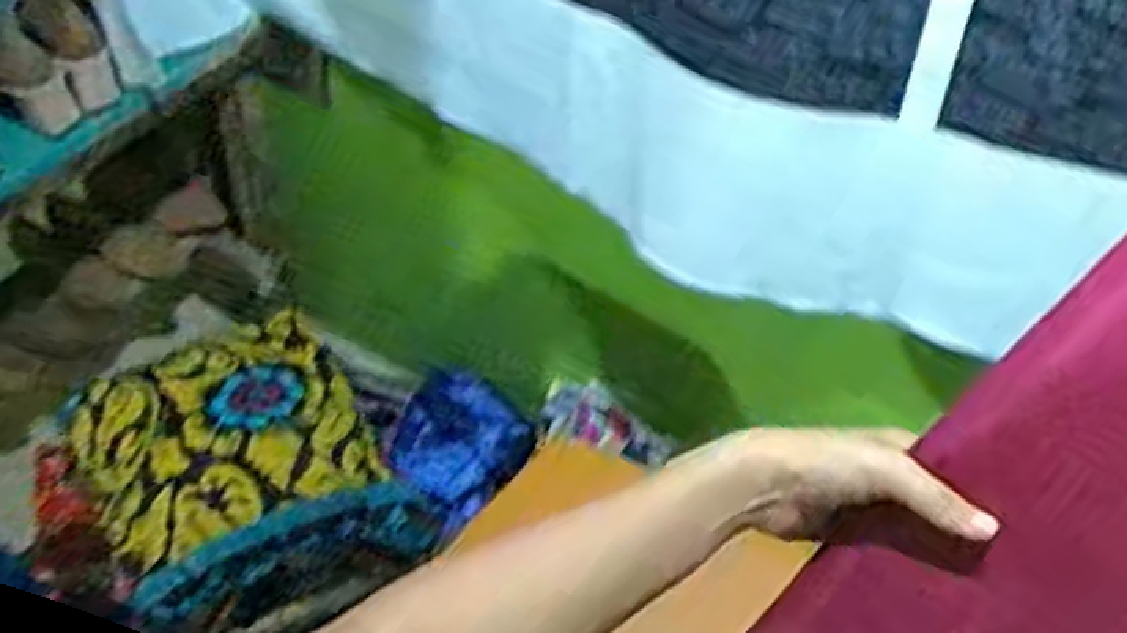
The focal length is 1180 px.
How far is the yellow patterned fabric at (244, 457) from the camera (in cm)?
113.9
